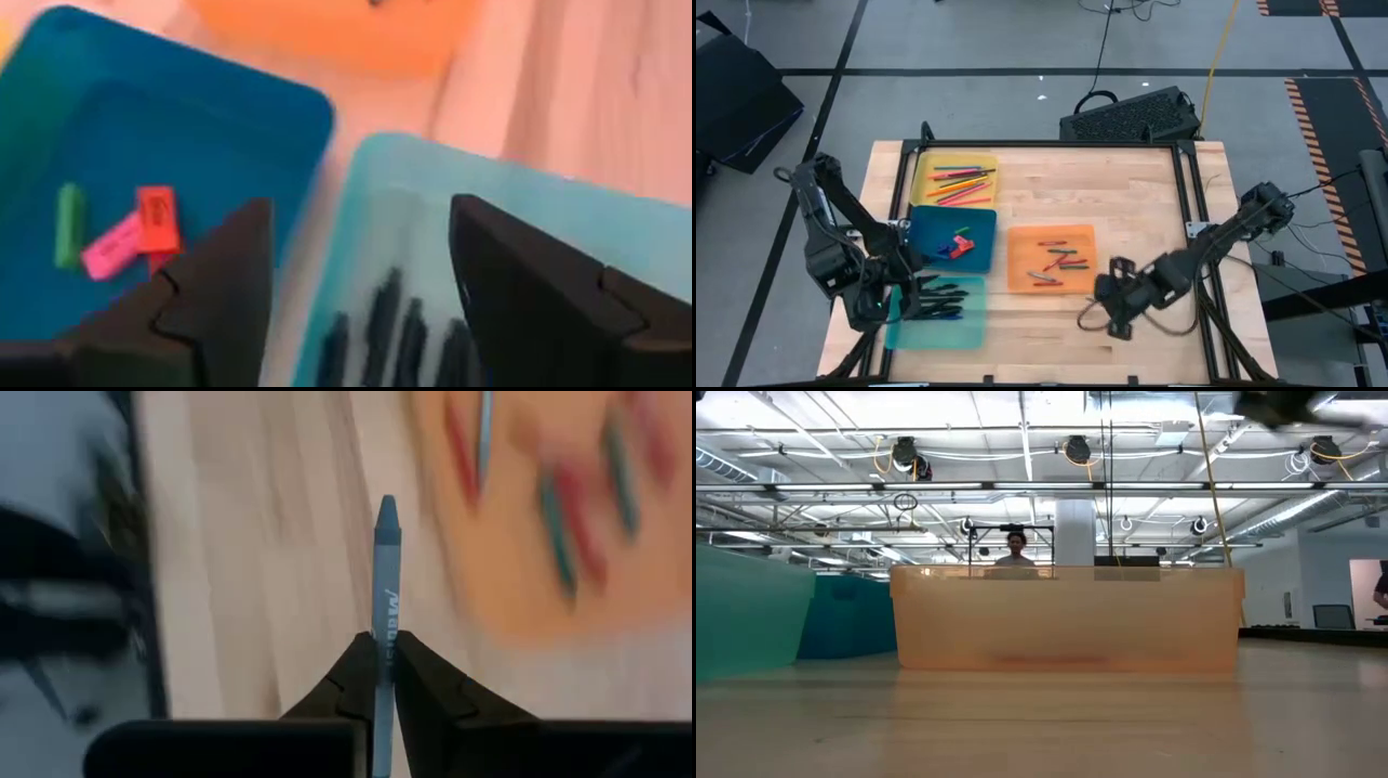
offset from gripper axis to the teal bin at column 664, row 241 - 192 mm to the right; 121 mm down
